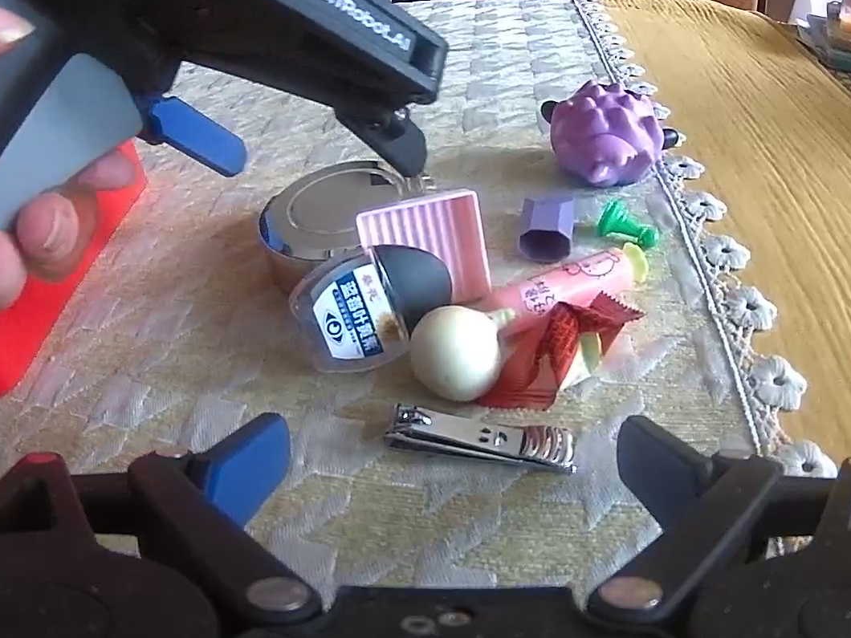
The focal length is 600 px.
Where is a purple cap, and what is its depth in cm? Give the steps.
Pixel: (547, 225)
Endpoints: (520, 225), (572, 230)
Span in pixels = sqrt((572 - 520)^2 + (230 - 225)^2) = 52 px
Physical span: about 2.1 cm
Depth = focal length * physical span / span in pixels = 600 * 2.1 / 52 = 24.2 cm
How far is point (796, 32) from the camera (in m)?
0.49
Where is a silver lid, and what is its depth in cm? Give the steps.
Pixel: (306, 222)
Endpoints: (263, 238), (413, 179)
Span in pixels = sqrt((413 - 263)^2 + (238 - 179)^2) = 161 px
Physical span: about 6.8 cm
Depth = focal length * physical span / span in pixels = 600 * 6.8 / 161 = 25.3 cm
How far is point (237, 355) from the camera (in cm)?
21.3
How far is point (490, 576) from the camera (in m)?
0.14
